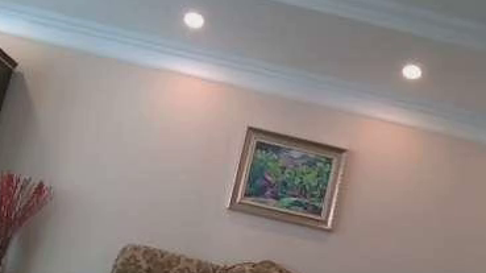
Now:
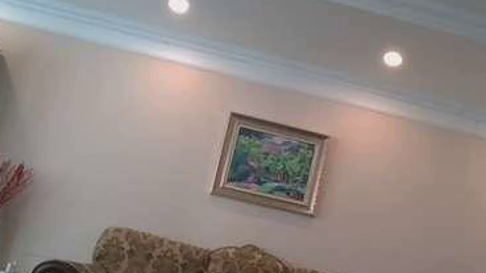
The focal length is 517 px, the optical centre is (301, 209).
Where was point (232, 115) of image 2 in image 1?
[249, 129]
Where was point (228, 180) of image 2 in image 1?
[245, 195]
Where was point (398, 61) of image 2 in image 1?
[417, 74]
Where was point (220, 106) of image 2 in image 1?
[237, 120]
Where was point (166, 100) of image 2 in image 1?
[183, 115]
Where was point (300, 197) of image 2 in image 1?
[318, 211]
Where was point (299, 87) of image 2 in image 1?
[317, 100]
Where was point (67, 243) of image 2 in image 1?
[86, 262]
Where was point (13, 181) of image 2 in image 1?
[33, 199]
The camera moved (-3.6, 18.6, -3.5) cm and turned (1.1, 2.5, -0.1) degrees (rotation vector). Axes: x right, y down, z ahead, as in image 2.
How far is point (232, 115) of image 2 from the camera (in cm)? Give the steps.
Same point in image 1: (249, 129)
Lens distortion: small
With the camera's turn undone = (249, 129) rotated by (-1.1, -2.5, 0.1) degrees = (226, 139)
Parallax in y = 139 - 115 = 24 px
Pixels from centre = 139 - 209 = -70 px
Depth = (focal length * move down - pixels from centre * move ahead) / parallax = (517 * 18.6 - (-70) * (-3.5)) / 24 = (9616.2 - 245) / 24 = 9371.2 / 24 = 390.5 cm
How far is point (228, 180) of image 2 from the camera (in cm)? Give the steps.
Same point in image 1: (245, 195)
Lens distortion: small
With the camera's turn undone = (245, 195) rotated by (-1.1, -2.5, 0.1) degrees = (222, 205)
Parallax in y = 205 - 180 = 25 px
Pixels from centre = 205 - 209 = -4 px
Depth = (focal length * move down - pixels from centre * move ahead) / parallax = (517 * 18.6 - (-4) * (-3.5)) / 25 = (9616.2 - 14) / 25 = 9602.2 / 25 = 384.1 cm
